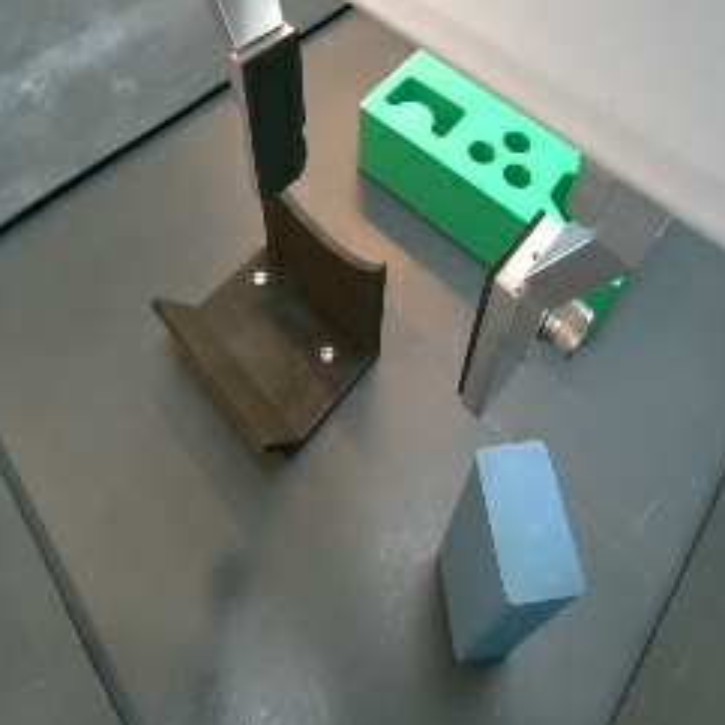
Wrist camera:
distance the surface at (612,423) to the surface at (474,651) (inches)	7
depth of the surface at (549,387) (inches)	13
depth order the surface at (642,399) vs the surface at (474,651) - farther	surface at (642,399)
